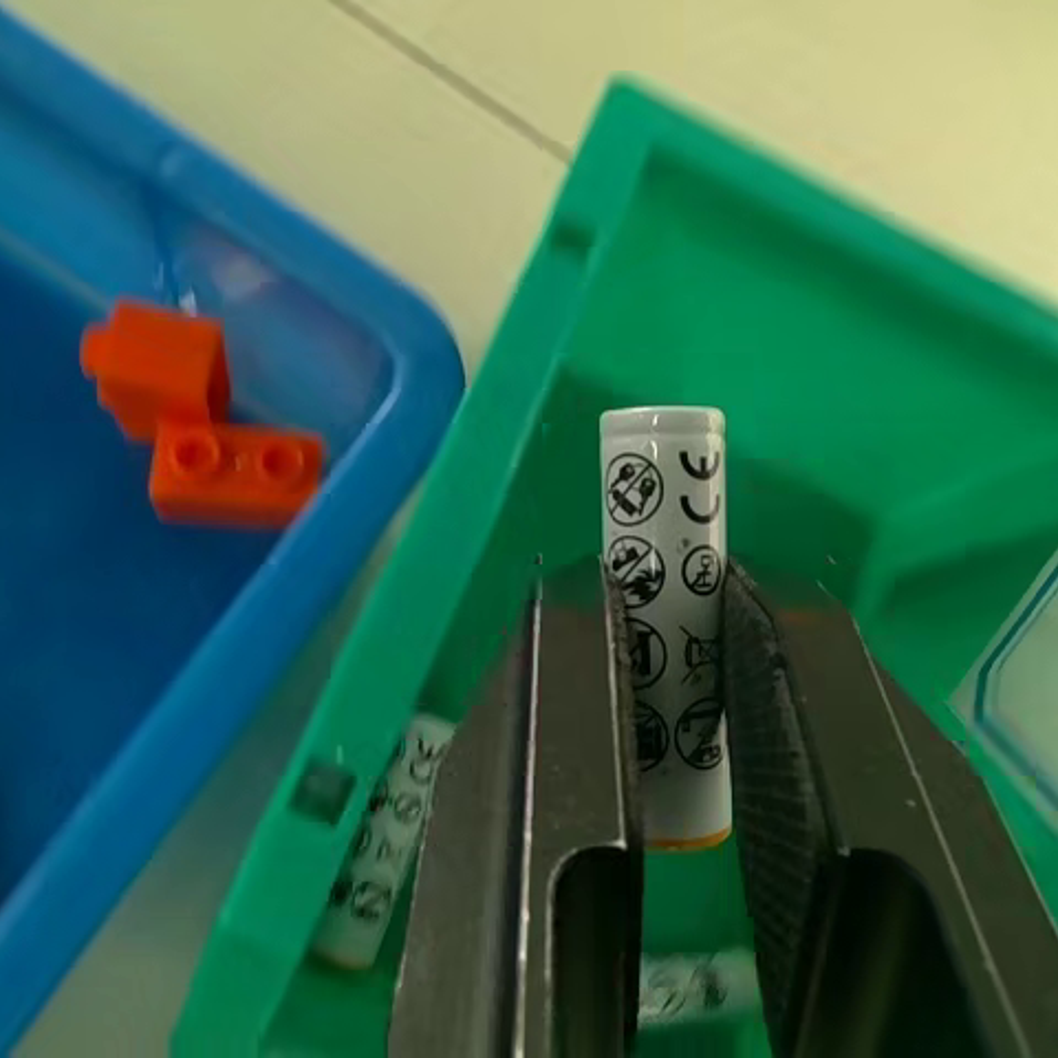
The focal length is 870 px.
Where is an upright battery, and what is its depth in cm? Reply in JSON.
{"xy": [664, 508], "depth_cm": 9.1}
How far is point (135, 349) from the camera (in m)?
0.159
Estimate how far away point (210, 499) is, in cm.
16.7
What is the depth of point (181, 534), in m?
0.179
